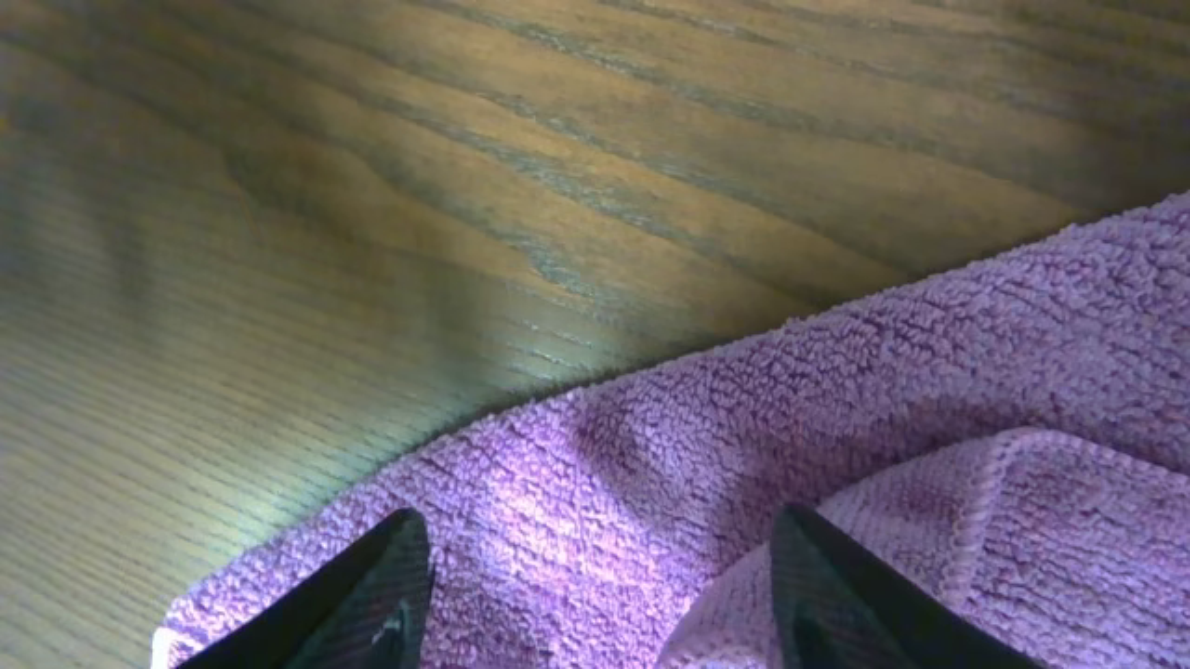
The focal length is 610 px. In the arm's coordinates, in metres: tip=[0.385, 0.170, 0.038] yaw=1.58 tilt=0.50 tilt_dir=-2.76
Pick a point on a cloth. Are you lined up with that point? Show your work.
Cloth: at (601, 498)
Where the gripper would land: (622, 499)
Offset right in the image: about -0.005 m
Offset up in the image: about 0.000 m
Image right, in the arm's axes = (cos(yaw), sin(yaw)) = (cos(1.58), sin(1.58)) = (-0.009, 1.000)
Image up, in the arm's axes = (-sin(yaw), cos(yaw)) = (-1.000, -0.009)
Move = offset right * image right + offset up * image up = -0.005 * (-0.009, 1.000) + 0.000 * (-1.000, -0.009) = (0.000, -0.005) m
Goal = tip + move = (0.385, 0.170) + (0.000, -0.005) = (0.385, 0.165) m
Length of the move = sqrt(0.000^2 + (-0.005)^2) = 0.005 m
Lined up (within 0.02 m)? 0.005 < 0.02, so yes
